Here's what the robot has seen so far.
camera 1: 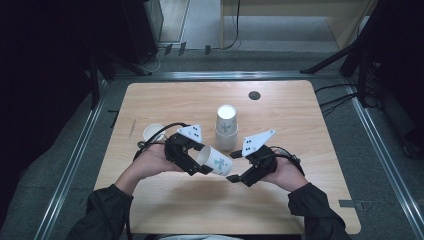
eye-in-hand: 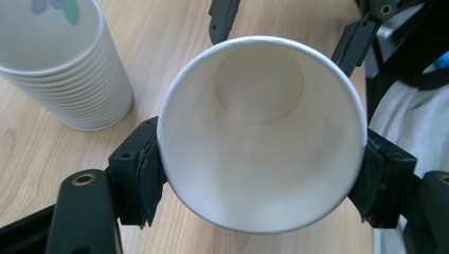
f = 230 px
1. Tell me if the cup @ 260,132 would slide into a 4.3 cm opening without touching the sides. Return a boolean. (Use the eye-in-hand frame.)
false
